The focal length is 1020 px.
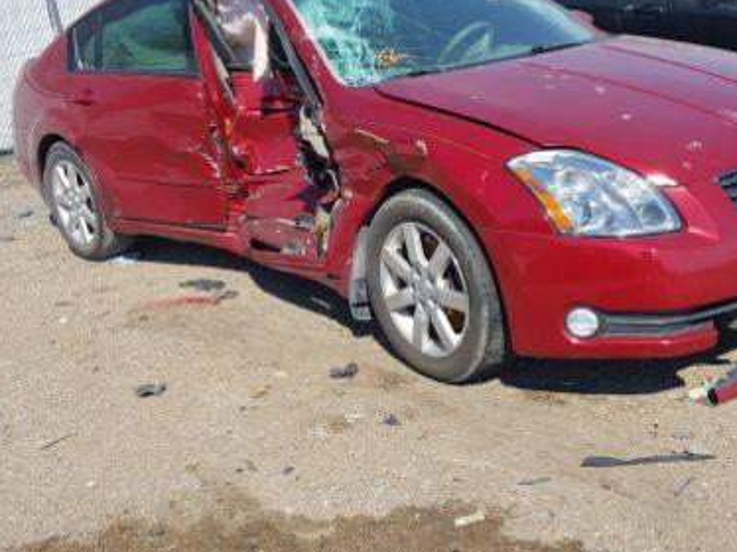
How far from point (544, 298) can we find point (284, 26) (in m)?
1.85

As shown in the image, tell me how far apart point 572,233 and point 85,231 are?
145 inches

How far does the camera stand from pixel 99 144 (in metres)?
5.69

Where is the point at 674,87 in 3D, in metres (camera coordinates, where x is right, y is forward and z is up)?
(1.20, 4.00, 0.74)

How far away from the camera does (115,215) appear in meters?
5.82

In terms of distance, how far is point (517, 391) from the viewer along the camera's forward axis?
3942mm

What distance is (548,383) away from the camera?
3.98 m

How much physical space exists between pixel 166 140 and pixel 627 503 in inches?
123

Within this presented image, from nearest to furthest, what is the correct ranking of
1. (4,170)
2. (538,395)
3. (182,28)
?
(538,395), (182,28), (4,170)

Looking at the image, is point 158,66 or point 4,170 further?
point 4,170

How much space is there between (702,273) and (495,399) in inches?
37.4

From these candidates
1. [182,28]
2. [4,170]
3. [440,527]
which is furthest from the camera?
[4,170]

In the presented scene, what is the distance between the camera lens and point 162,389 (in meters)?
4.34

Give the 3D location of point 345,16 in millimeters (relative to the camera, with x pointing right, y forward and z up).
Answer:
(-101, 4572, 1159)

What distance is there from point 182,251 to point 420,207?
2.85 meters

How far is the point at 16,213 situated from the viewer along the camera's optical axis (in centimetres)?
775

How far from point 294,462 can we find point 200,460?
0.36m

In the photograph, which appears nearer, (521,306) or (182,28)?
(521,306)

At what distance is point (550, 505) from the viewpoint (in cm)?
316

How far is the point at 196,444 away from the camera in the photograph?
3.82m

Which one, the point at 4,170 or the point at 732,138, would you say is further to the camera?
the point at 4,170

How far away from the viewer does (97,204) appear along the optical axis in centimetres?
594

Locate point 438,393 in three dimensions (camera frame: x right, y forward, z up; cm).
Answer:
(27, 397, -46)
